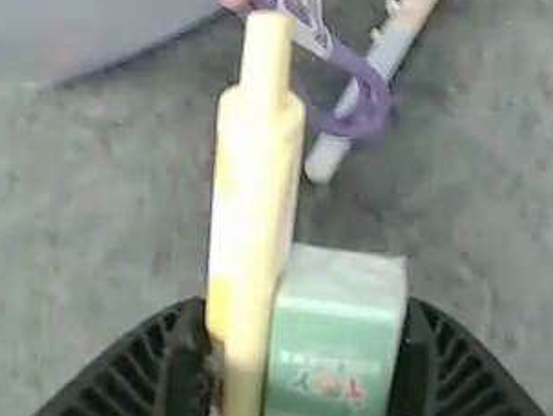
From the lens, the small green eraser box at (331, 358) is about 5 in away.
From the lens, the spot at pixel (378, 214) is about 13 in away.
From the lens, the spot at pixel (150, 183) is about 14 in away.
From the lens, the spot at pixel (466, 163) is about 13 in away.
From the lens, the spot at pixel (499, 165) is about 12 in away.
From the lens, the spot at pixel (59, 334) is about 14 in away.
